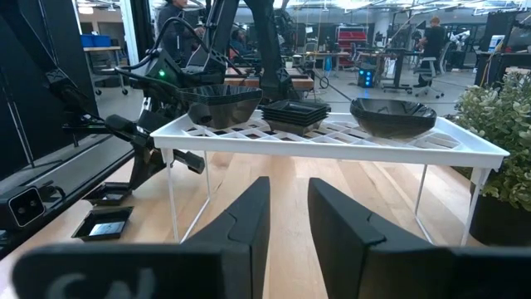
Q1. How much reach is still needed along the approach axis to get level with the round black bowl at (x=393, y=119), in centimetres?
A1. 18.3 centimetres

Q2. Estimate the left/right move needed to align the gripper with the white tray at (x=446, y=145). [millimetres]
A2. 181 millimetres right

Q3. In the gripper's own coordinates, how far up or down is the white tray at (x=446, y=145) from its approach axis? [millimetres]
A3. 39 millimetres down

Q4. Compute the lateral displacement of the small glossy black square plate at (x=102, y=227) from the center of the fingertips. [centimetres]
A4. 23.5 centimetres left

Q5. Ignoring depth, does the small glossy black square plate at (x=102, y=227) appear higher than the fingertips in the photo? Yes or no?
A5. no

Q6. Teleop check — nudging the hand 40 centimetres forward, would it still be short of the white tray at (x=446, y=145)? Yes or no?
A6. no

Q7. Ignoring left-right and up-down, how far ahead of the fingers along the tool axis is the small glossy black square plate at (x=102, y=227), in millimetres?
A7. 210 millimetres

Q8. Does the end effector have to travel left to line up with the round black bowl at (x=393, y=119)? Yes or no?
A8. no

